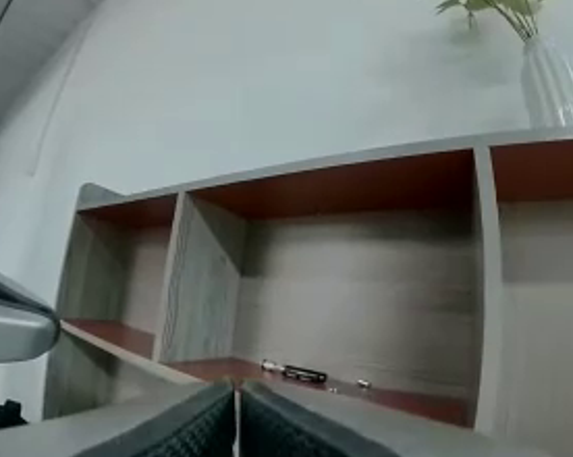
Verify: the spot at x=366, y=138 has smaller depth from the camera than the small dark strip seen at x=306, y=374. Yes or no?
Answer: No.
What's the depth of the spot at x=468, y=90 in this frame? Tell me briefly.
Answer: About 41.5 centimetres.
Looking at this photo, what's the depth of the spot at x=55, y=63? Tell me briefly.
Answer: About 191.1 centimetres from the camera.
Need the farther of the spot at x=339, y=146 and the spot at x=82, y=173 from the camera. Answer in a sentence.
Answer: That would be the spot at x=82, y=173.
